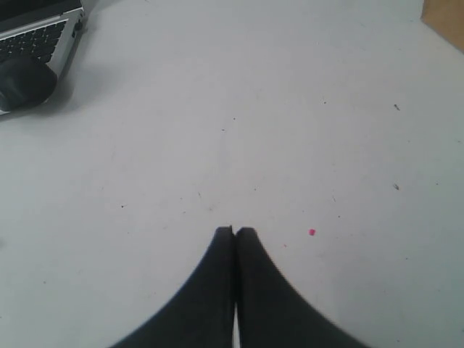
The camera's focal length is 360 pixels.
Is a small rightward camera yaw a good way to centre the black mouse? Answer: No.
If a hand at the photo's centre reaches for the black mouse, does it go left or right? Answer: Left.
